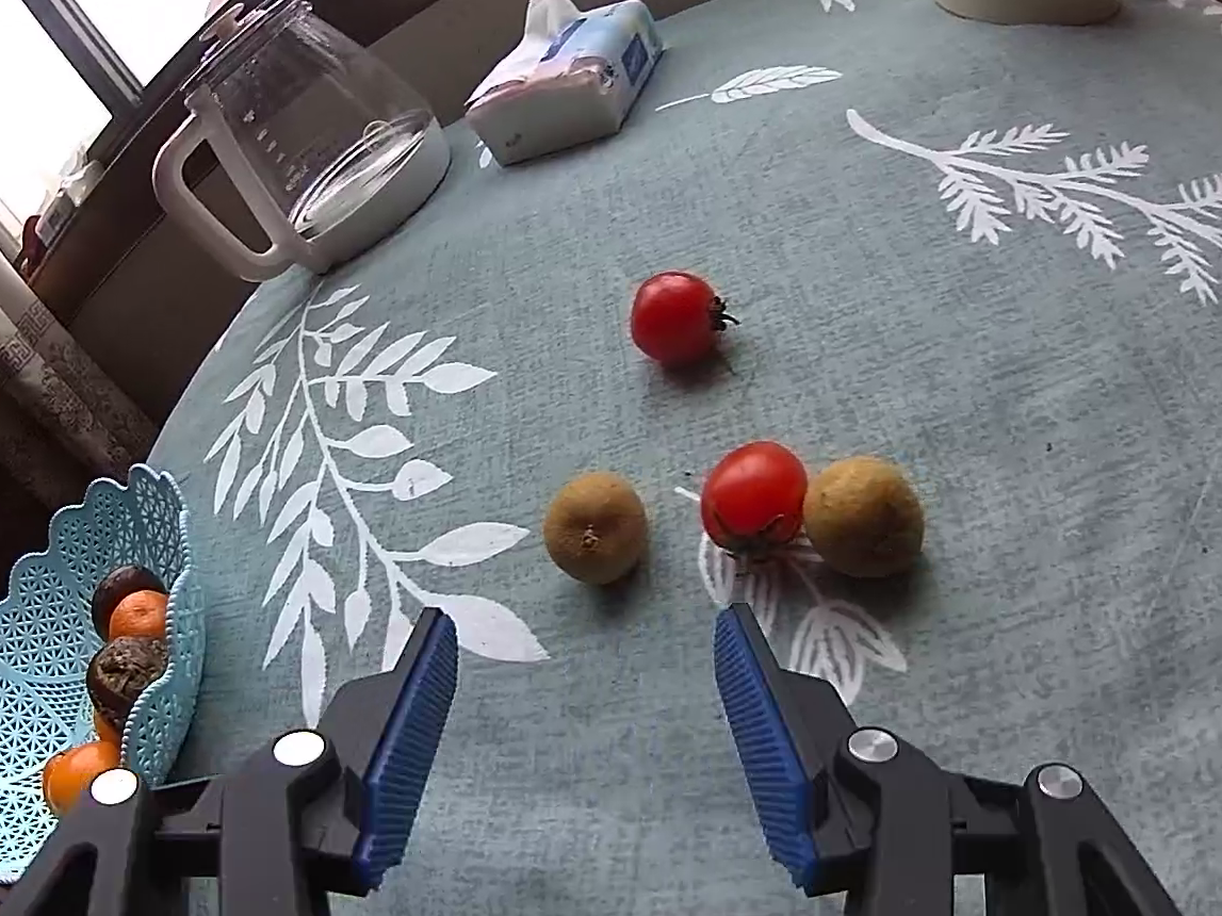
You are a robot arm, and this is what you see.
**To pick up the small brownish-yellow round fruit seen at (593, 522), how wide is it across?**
About 0.027 meters.

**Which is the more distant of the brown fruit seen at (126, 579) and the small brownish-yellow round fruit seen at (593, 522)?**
The brown fruit is farther.

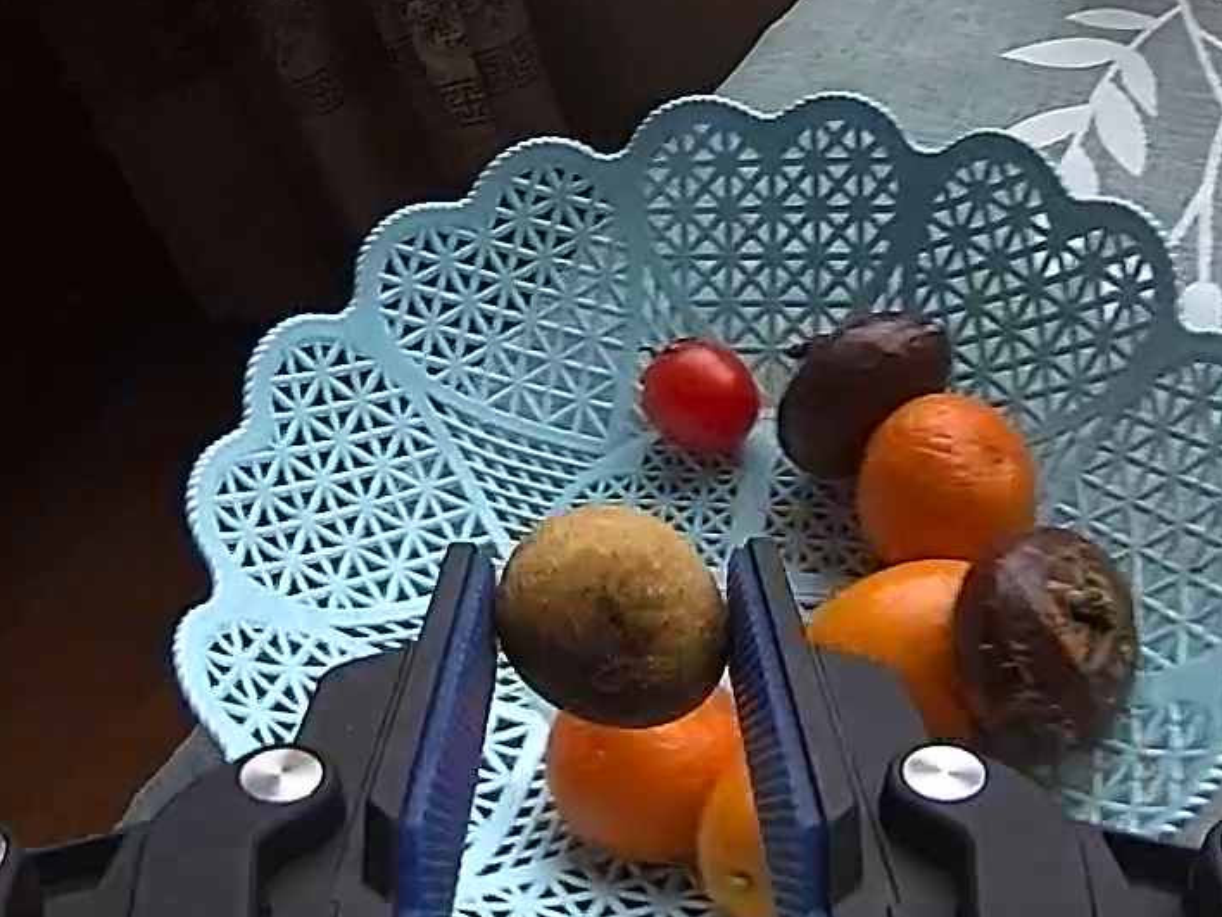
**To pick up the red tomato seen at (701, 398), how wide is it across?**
About 0.028 meters.

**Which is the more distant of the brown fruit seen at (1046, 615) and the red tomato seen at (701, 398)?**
The red tomato is farther.

